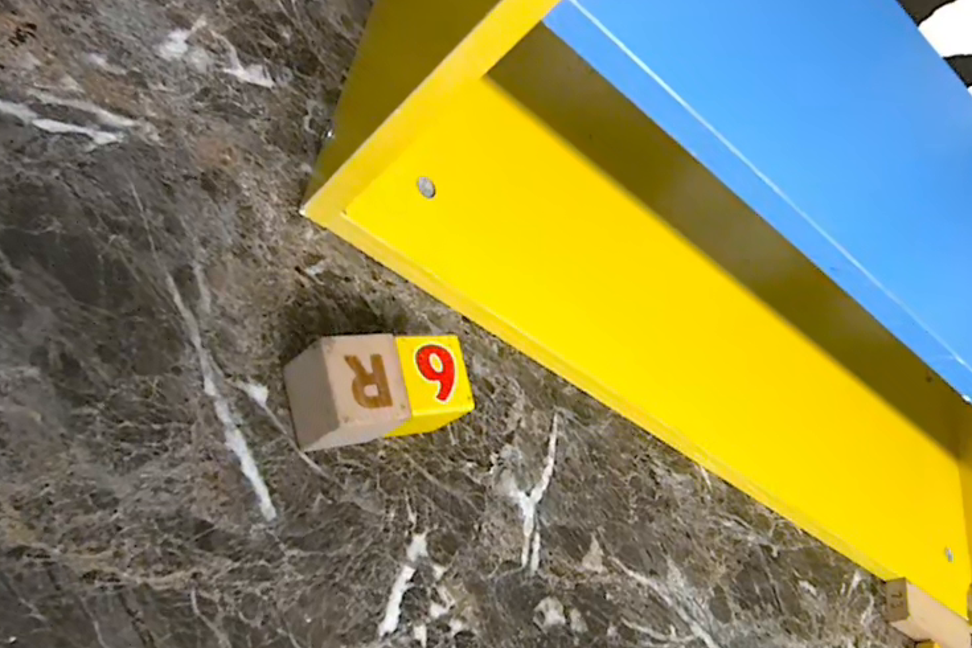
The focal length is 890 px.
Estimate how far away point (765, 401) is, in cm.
50.1
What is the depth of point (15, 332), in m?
0.26
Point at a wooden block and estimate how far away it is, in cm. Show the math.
Position in the image: (343, 377)
Edges: (289, 400), (402, 379)
Apparent span = sqrt((402 - 289)^2 + (400 - 379)^2) = 115 px
Physical span: about 3.8 cm
Depth = focal length * physical span / apparent span = 890 * 3.8 / 115 = 29.4 cm
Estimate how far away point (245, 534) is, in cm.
28.7
